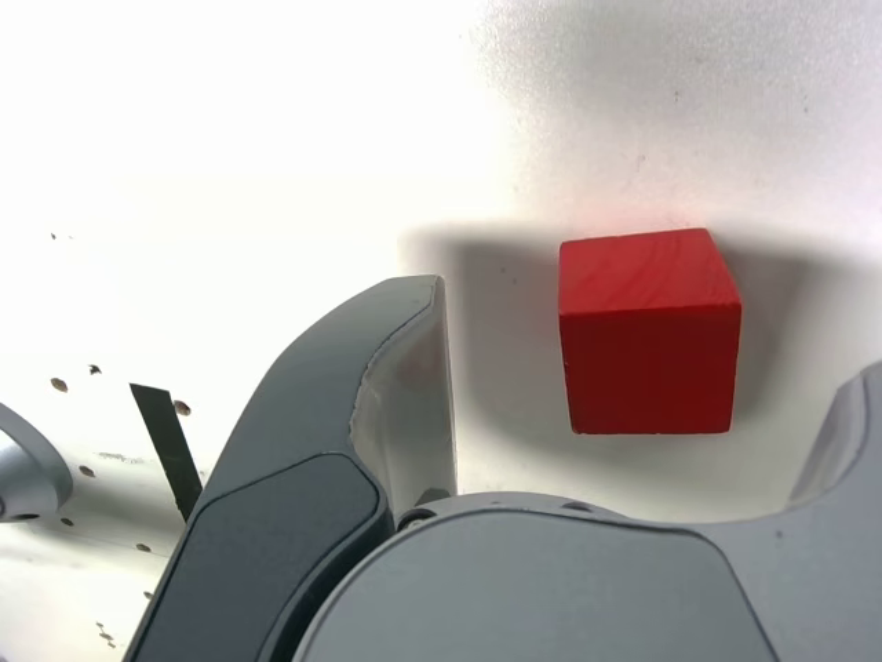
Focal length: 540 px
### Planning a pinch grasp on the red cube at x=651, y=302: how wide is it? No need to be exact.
Roughly 4 cm.

